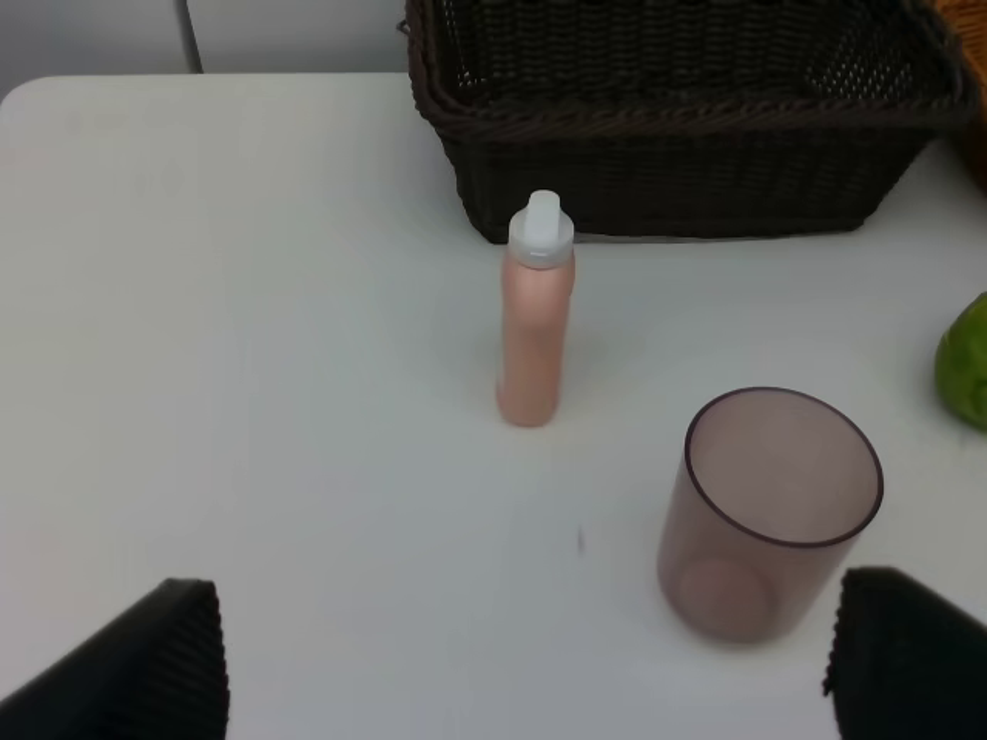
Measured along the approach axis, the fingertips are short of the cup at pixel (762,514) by 244 mm.
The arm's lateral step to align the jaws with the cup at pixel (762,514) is 109 mm right.
